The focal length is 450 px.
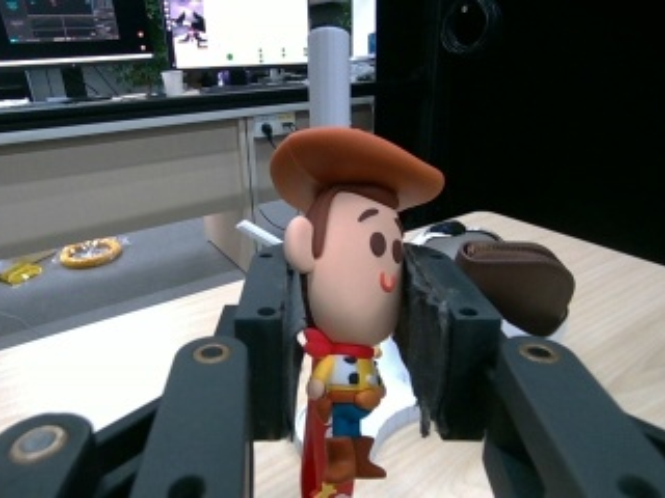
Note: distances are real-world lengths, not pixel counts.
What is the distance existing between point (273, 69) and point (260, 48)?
102 mm

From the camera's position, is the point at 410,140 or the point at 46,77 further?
the point at 46,77

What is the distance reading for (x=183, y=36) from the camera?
1642 millimetres

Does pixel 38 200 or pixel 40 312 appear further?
pixel 40 312

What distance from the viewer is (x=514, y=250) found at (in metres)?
0.303

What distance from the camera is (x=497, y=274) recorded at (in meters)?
0.297

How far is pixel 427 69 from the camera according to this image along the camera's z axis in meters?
1.424

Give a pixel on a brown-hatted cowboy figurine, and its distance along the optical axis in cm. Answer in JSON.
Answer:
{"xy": [352, 270], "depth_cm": 9.2}

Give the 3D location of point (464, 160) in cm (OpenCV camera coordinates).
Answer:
(41.5, -28.0, 144.7)

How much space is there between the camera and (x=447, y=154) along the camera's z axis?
1.495 meters

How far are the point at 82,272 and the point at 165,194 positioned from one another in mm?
786

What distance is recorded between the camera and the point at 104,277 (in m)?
1.975

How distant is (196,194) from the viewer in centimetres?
162.0

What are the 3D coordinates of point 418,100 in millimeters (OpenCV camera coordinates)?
(277, -481, 1474)

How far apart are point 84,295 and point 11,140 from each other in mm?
993

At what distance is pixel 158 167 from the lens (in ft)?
4.953

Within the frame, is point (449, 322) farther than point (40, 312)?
No

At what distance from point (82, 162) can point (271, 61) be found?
0.894 m
